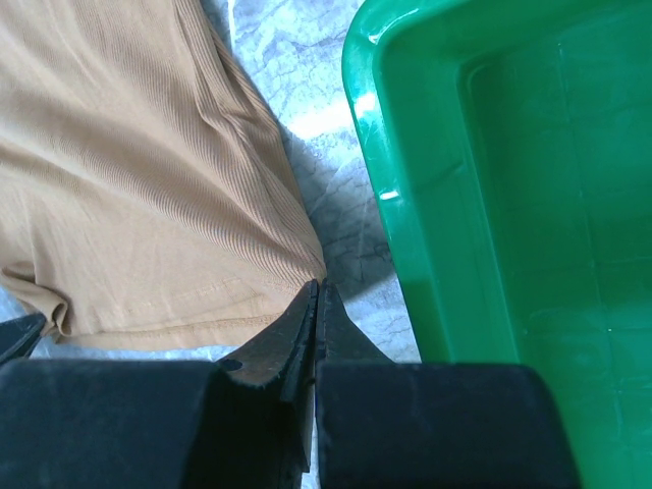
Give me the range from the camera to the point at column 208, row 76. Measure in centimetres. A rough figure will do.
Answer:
19 cm.
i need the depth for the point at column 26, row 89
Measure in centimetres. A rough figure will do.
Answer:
I'd estimate 27 cm.
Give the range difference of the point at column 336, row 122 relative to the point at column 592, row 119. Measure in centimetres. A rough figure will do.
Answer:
By about 5 cm.
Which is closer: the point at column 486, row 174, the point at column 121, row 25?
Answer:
Should be the point at column 486, row 174.
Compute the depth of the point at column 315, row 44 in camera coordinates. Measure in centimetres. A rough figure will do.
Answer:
The point at column 315, row 44 sits about 17 cm away.
